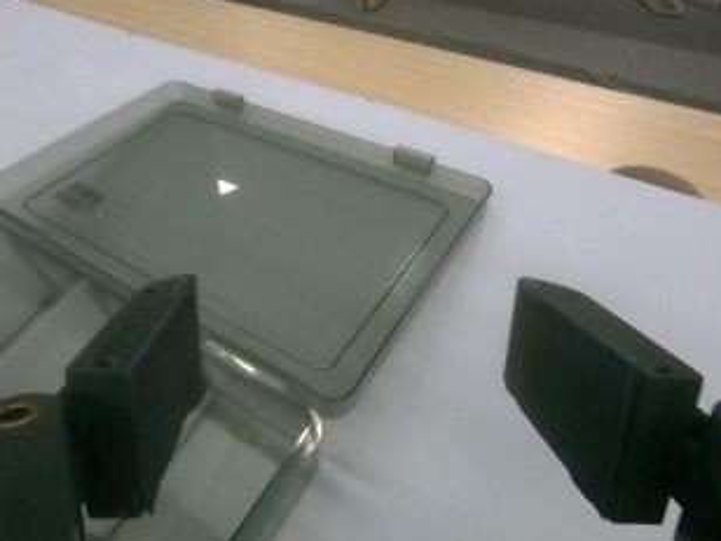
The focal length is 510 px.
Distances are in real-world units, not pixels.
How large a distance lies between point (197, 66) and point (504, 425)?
283mm

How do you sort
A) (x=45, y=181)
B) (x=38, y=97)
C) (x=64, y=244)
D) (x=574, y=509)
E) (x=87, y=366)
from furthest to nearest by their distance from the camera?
(x=38, y=97) → (x=45, y=181) → (x=64, y=244) → (x=574, y=509) → (x=87, y=366)

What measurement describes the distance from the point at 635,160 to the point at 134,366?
0.987 feet

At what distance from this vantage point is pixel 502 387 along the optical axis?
193 mm

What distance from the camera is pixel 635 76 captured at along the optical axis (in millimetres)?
1416

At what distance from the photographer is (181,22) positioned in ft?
1.309

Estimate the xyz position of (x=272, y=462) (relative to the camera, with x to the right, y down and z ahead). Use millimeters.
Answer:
(-31, 67, 174)

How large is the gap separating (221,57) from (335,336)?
261 millimetres

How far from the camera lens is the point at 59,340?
17.1 cm

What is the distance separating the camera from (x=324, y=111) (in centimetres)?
29.2

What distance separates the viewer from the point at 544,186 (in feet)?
0.829

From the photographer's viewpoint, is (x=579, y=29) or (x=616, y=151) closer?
(x=616, y=151)

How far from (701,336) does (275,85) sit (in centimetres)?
25.0

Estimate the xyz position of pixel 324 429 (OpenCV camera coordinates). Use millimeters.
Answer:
(-14, 58, 184)

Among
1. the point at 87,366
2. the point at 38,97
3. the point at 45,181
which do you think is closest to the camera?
the point at 87,366

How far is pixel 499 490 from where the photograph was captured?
0.171m

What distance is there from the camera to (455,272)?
0.224 m

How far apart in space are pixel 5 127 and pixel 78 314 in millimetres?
198

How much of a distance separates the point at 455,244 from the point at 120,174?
178 millimetres

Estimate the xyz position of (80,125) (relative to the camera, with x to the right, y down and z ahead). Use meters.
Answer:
(-0.169, -0.088, 0.291)

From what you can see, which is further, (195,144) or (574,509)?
(195,144)

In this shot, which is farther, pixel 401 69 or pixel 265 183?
pixel 401 69

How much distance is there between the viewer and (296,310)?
212mm
